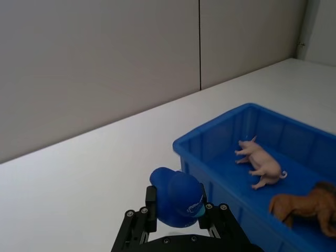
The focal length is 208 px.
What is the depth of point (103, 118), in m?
0.47
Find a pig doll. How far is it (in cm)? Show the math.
Location: (260, 163)
Opposite edges: (243, 141), (271, 184)
Size in the image = √((271 - 243)² + (184 - 141)²) = 51 px
Real size ≈ 8.0 cm
Depth = focal length × real size / size in the image = 208 × 8.0 / 51 = 32.6 cm
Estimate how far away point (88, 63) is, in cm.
41.1
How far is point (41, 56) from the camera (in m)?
0.36
